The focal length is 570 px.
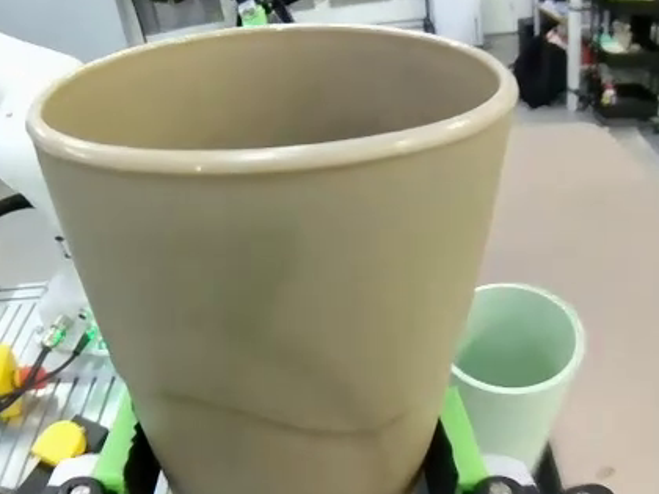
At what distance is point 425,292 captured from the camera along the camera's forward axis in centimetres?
8.0

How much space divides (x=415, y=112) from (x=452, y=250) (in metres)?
0.047

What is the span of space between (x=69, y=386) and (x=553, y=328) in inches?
25.61

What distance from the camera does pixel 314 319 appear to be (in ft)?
0.243

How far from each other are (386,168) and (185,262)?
0.088 ft

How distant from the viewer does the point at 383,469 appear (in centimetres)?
10.5

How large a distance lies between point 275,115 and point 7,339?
869mm

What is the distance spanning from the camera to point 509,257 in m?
0.614

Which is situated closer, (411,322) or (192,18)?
(411,322)

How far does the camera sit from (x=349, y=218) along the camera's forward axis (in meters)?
0.066

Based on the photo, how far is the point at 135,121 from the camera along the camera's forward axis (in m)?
0.111

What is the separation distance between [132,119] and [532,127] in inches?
33.23

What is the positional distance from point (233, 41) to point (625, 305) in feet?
1.744

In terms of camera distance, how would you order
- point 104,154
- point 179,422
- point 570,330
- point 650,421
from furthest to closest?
point 650,421
point 570,330
point 179,422
point 104,154

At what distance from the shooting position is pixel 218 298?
0.235 ft

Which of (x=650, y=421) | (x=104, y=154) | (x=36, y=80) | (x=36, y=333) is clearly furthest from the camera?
(x=36, y=333)

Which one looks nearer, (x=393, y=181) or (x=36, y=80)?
(x=393, y=181)

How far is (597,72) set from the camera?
260.3 cm

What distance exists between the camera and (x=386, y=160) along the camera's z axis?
0.208 ft

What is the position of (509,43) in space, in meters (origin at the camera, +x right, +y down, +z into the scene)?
(1.323, -1.469, 3.834)

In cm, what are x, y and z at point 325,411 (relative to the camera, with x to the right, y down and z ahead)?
(0.0, 2.6, 8.7)

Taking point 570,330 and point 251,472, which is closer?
point 251,472

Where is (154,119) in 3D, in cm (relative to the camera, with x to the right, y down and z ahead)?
(-3.7, -2.7, 11.5)
